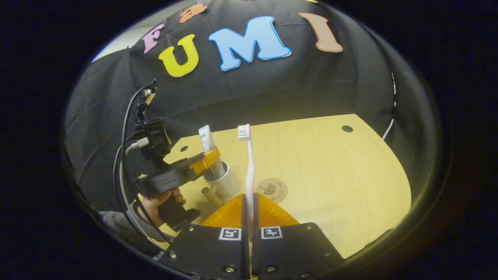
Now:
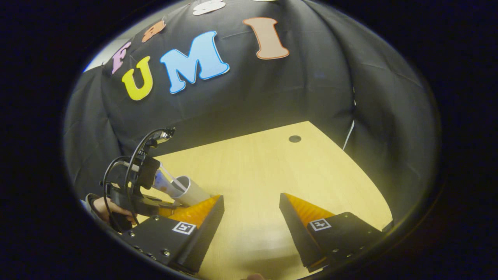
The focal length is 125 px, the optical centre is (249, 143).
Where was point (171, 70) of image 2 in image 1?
[223, 48]
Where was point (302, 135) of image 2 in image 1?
[353, 126]
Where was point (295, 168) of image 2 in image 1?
[352, 154]
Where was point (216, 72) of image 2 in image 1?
[277, 55]
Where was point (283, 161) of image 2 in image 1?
[341, 147]
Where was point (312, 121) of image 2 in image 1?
[359, 114]
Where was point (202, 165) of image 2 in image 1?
[257, 145]
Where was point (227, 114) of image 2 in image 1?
[283, 97]
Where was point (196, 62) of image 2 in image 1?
[254, 42]
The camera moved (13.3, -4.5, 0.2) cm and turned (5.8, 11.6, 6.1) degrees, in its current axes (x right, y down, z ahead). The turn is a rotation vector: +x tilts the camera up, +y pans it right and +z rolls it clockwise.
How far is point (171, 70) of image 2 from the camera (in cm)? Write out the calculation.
In image 1: (223, 48)
Lens distortion: too large to triangulate
Depth ≈ 45.5 cm
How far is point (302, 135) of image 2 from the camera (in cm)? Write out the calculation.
In image 1: (353, 126)
Lens distortion: too large to triangulate
Depth ≈ 51.6 cm
